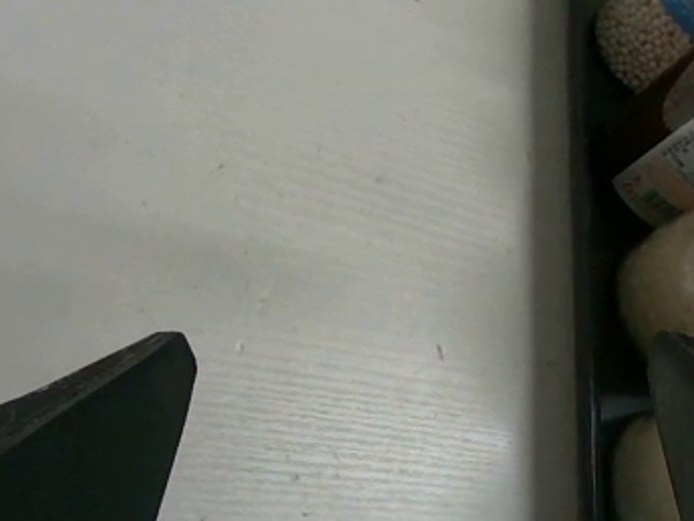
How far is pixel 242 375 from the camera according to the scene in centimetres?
23.7

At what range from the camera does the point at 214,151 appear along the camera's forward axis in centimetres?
26.2

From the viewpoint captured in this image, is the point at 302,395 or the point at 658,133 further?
the point at 658,133

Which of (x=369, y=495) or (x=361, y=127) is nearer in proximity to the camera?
(x=369, y=495)

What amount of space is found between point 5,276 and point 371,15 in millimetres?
165

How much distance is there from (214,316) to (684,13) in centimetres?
21.7

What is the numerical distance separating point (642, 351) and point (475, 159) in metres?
0.096

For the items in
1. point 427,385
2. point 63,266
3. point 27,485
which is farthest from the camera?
point 427,385

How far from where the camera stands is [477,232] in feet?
0.935

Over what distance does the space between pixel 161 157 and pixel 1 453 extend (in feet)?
0.558

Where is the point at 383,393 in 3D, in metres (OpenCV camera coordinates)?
(0.012, 0.042, 0.249)

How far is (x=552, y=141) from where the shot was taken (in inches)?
12.37

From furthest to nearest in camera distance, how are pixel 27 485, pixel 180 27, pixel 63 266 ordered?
1. pixel 180 27
2. pixel 63 266
3. pixel 27 485

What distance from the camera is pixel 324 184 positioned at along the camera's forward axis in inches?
10.66

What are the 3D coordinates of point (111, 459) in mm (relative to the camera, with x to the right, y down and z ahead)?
(-35, 30, 122)

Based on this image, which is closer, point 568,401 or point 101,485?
point 101,485

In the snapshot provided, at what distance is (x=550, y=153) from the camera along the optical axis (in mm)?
311

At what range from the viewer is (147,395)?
13.6cm

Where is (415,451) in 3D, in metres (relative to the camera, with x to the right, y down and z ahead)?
(0.022, 0.060, 0.245)

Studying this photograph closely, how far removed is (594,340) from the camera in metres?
0.259

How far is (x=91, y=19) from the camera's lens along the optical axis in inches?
10.45

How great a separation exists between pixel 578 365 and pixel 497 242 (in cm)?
5.5

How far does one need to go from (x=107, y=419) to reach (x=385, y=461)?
5.28 inches
